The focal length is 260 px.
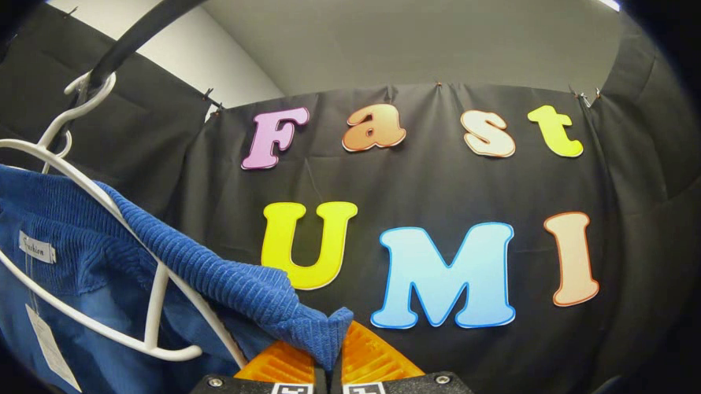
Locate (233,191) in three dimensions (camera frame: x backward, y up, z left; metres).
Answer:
(-0.963, 0.027, 0.481)

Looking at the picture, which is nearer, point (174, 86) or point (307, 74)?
point (174, 86)

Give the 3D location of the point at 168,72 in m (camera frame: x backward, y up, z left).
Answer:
(-0.939, 0.781, 0.963)

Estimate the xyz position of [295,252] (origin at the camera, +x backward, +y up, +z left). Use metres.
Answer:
(-0.805, -0.208, 0.179)

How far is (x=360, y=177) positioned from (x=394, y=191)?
5.52 inches

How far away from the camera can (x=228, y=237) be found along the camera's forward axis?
861 mm

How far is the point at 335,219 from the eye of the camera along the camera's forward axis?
0.827 meters

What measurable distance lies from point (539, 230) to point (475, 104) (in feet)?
1.984

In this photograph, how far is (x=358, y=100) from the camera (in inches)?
41.22

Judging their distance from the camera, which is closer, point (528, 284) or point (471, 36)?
point (528, 284)

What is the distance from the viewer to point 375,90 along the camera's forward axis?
1.050 m

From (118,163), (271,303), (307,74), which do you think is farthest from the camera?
(307,74)

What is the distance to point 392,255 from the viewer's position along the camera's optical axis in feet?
2.289

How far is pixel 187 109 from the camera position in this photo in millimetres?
1107

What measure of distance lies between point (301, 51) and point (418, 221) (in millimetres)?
2290

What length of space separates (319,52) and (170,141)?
1836mm

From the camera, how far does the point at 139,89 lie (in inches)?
30.89

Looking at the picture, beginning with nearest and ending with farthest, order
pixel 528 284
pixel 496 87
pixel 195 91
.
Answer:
pixel 528 284
pixel 496 87
pixel 195 91

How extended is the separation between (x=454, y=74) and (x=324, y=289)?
2.711 metres

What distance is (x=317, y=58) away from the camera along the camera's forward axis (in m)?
2.213

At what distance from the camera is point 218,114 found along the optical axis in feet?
4.025

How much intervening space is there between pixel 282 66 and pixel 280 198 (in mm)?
2162

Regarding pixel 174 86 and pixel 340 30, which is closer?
pixel 174 86
